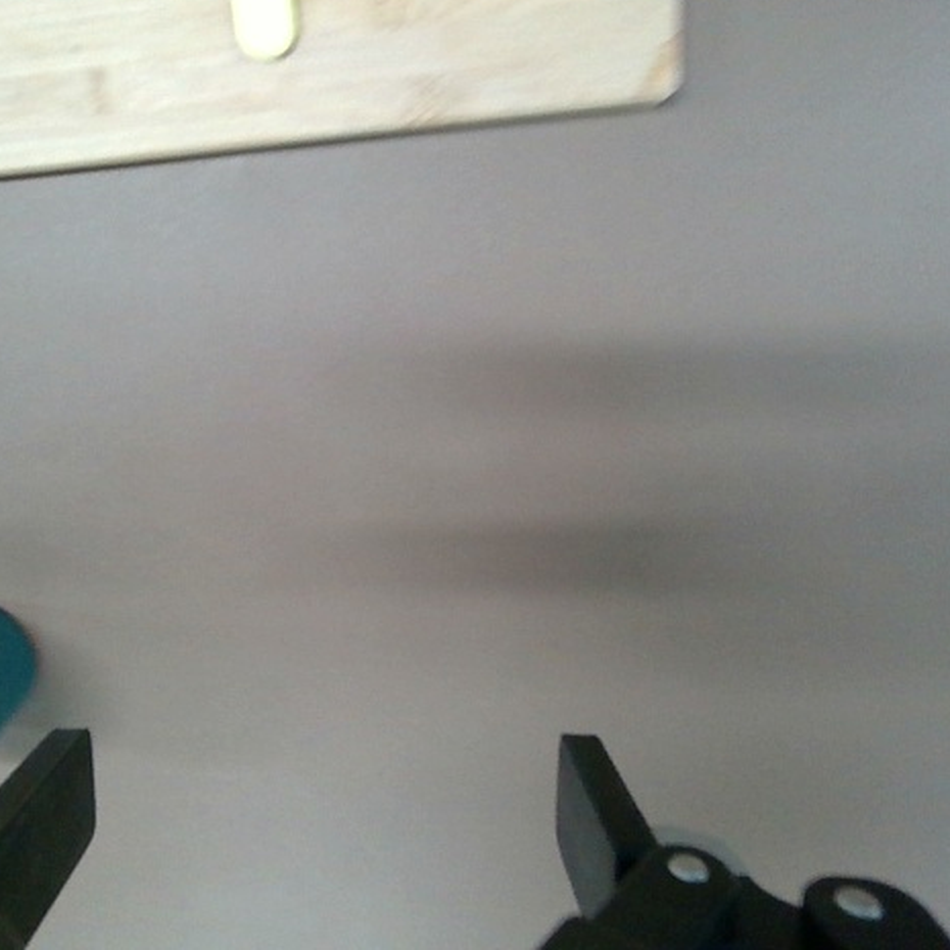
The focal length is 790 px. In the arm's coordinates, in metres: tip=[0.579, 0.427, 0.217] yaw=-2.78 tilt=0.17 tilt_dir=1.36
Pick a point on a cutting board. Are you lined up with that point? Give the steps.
Cutting board: at (7, 72)
Where the gripper would land: (402, 468)
Offset right in the image ~ -0.162 m
Offset up in the image ~ 0.174 m
Image right, in the arm's axes = (cos(yaw), sin(yaw)) = (cos(-2.78), sin(-2.78)) = (-0.935, -0.354)
Image up, in the arm's axes = (-sin(yaw), cos(yaw)) = (0.354, -0.935)
Move = offset right * image right + offset up * image up = -0.162 * (-0.935, -0.354) + 0.174 * (0.354, -0.935) = (0.213, -0.105) m
Target = tip + move = (0.579, 0.427) + (0.213, -0.105) = (0.792, 0.322) m
Distance to move = sqrt(0.213**2 + (-0.105)**2) = 0.237 m
Lined up (within 0.02 m)? 0.237 >= 0.02, so no
